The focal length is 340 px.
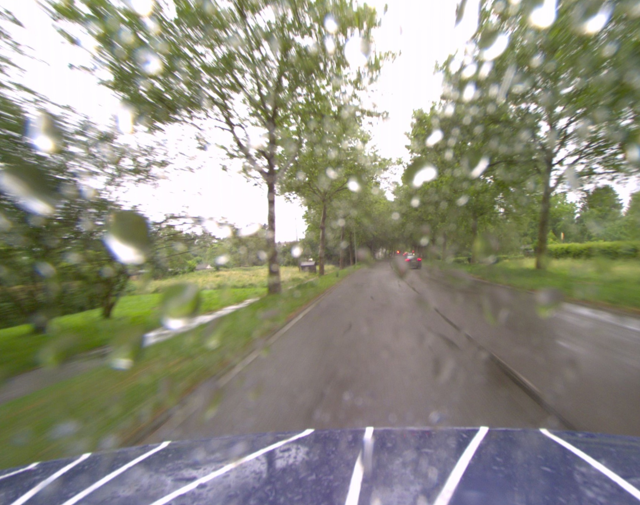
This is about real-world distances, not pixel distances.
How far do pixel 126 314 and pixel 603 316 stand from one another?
23.1 meters

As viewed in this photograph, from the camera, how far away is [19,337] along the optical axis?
16639 millimetres

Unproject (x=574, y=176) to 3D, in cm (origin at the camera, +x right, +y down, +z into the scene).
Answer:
(1625, -485, 1941)

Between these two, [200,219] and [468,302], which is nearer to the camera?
[468,302]

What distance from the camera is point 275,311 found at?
395 inches

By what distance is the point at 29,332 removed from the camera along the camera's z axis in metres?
17.8

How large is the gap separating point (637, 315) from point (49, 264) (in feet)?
68.6

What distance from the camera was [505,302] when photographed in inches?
405

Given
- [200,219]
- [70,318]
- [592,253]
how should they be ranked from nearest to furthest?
1. [200,219]
2. [70,318]
3. [592,253]

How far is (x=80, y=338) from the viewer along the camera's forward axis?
52.2ft

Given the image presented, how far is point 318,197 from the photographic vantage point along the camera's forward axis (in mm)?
28632

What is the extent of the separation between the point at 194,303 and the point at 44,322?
935 cm

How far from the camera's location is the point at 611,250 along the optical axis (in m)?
28.8

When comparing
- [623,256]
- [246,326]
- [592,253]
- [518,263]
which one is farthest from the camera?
[518,263]

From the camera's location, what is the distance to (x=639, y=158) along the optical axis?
12.8 m

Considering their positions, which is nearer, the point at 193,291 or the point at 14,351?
the point at 14,351

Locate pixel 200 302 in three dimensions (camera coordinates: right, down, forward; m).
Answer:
(-8.30, 3.63, 25.89)

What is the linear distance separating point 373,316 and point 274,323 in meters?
2.69

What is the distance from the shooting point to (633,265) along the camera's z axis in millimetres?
24612

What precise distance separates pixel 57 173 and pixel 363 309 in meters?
9.27

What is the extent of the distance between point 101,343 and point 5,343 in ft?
14.6

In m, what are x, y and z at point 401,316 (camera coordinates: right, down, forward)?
(2.30, 1.77, 9.07)

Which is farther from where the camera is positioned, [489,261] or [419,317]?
[489,261]
